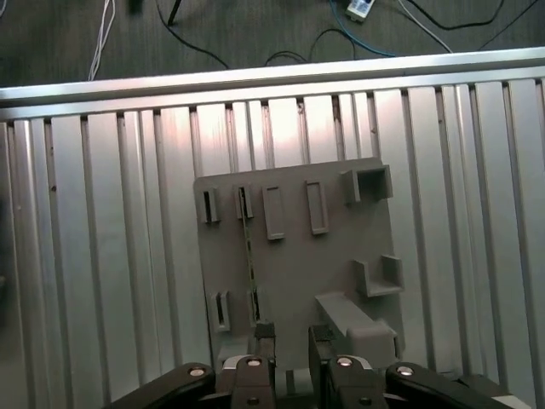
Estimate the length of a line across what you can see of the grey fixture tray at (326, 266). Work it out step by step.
True size ≈ 20.1 cm
Edges: (205, 281), (399, 260)
Size in the image = √((399 - 205)² + (281 - 260)²) = 195 px
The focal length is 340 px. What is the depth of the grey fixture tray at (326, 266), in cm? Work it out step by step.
Distance = focal length · true size / size in the image = 340 · 20.1 / 195 = 35.0 cm
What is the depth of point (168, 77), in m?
0.371
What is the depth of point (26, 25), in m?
1.223
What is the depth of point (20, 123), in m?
0.365
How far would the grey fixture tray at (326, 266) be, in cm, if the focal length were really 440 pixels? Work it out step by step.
Distance = focal length · true size / size in the image = 440 · 20.1 / 195 = 45.4 cm
